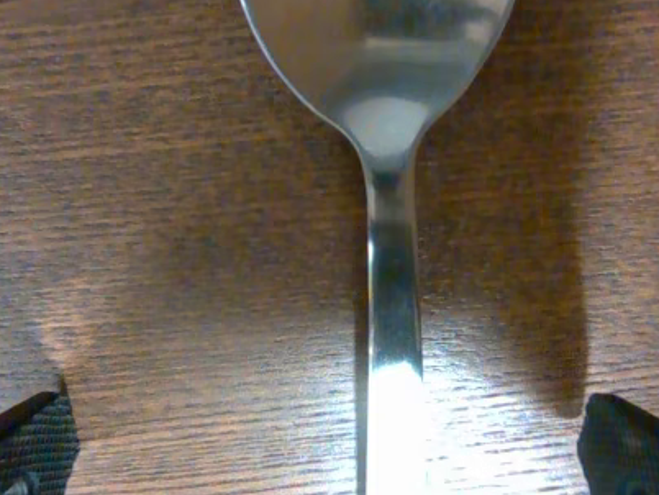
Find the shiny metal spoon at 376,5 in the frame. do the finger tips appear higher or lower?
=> Lower
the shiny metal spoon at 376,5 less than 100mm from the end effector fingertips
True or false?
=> True
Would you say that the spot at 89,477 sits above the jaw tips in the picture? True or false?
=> False
